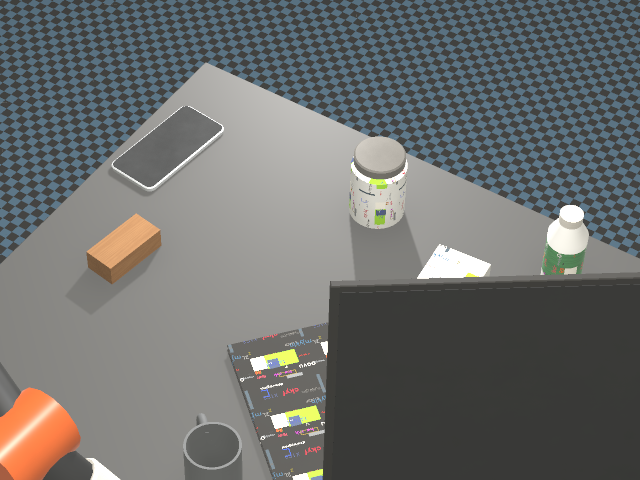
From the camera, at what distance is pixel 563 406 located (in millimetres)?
1855

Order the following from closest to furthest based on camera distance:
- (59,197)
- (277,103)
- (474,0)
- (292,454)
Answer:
1. (292,454)
2. (277,103)
3. (59,197)
4. (474,0)

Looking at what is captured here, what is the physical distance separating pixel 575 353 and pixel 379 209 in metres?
0.607

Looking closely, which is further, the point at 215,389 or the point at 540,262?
the point at 540,262

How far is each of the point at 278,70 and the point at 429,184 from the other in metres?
1.293

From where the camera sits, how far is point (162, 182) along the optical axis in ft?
7.979

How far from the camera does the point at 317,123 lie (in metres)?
2.521

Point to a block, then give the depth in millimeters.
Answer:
[124, 248], 2315 millimeters

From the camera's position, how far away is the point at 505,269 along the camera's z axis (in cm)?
234.5

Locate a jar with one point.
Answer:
[378, 182]

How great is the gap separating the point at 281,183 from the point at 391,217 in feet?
0.552

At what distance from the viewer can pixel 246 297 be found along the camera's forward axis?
90.69 inches

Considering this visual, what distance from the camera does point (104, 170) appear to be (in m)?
2.451

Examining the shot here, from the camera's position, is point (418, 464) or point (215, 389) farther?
point (215, 389)

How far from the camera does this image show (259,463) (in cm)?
213.1

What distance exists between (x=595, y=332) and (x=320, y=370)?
0.525 meters

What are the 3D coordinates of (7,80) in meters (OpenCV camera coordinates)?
(-0.631, -0.322, 3.651)

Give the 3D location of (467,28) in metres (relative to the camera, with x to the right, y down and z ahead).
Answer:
(0.309, -0.443, 3.787)

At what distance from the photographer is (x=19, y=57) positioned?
3698 mm
